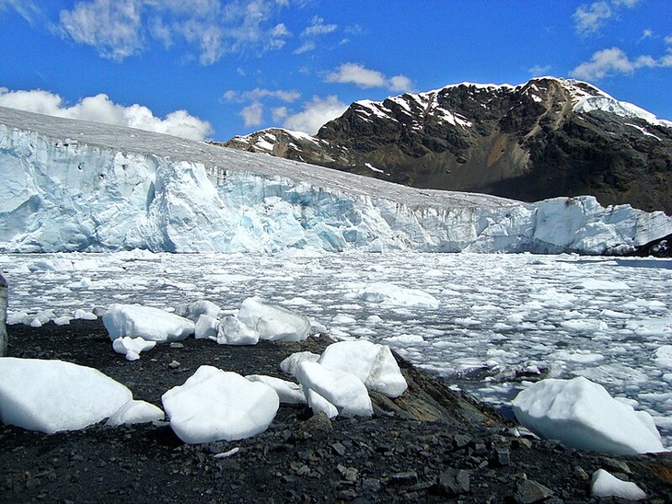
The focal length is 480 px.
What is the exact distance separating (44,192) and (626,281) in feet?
67.7

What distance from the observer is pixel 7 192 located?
60.3 feet

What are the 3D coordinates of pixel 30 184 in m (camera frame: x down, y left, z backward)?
(-2.67, 12.05, -18.95)

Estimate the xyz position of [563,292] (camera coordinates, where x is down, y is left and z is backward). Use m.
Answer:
(0.82, -4.54, -9.58)

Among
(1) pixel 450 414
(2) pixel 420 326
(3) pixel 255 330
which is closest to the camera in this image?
(1) pixel 450 414

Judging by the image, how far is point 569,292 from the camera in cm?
964

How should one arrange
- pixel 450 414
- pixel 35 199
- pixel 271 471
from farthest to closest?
pixel 35 199 → pixel 450 414 → pixel 271 471

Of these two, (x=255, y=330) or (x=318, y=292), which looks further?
(x=318, y=292)

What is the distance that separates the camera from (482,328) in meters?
5.91

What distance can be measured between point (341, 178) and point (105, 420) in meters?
31.4

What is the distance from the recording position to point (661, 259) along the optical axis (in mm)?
26984

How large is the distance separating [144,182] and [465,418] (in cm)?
2075

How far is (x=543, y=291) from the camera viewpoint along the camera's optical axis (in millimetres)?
9734

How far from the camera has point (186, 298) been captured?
812 centimetres

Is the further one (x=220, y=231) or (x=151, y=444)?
(x=220, y=231)

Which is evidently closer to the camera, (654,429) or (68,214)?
(654,429)

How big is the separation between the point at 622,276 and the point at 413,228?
606 inches

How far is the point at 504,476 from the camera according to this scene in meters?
1.71

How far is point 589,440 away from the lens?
83.0 inches

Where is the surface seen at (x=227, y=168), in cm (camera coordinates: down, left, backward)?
(-425, 551, -2447)

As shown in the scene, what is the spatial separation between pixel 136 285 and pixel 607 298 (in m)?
9.10

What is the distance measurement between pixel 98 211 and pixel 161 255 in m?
3.11

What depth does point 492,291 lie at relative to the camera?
32.4 feet
